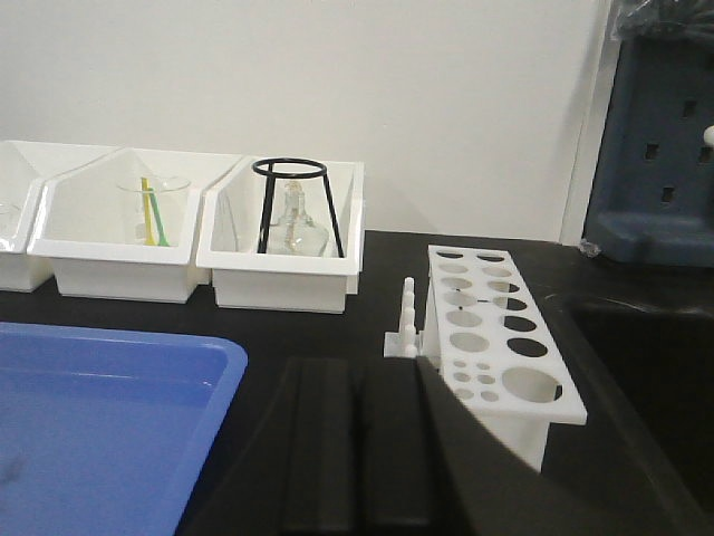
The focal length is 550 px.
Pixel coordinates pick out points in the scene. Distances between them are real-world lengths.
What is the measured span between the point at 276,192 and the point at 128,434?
302mm

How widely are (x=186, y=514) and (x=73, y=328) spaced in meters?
0.20

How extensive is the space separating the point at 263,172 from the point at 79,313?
225mm

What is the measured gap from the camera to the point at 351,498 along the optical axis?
0.07 meters

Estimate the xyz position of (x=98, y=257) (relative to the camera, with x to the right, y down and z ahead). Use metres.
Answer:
(-0.241, 0.005, 0.525)

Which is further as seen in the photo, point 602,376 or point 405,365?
point 602,376

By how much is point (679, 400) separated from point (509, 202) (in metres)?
0.33

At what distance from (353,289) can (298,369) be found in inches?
19.01

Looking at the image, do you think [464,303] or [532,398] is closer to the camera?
[532,398]

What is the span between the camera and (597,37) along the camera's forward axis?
2.344 ft

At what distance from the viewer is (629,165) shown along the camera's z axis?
74.0 cm

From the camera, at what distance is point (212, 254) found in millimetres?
522

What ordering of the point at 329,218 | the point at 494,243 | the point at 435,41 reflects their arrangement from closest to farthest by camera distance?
1. the point at 329,218
2. the point at 435,41
3. the point at 494,243

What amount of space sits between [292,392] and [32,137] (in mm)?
845

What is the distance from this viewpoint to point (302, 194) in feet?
2.01

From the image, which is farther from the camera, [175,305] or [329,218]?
[329,218]

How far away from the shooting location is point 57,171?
738 millimetres

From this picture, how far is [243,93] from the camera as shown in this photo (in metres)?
0.76

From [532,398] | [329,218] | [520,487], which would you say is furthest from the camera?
[329,218]

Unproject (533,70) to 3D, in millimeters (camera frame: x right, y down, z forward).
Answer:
(238, -240, 732)

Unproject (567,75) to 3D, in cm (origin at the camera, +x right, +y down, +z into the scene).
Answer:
(28.2, -23.4, 73.2)

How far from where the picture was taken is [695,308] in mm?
619

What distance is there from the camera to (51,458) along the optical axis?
0.36 m
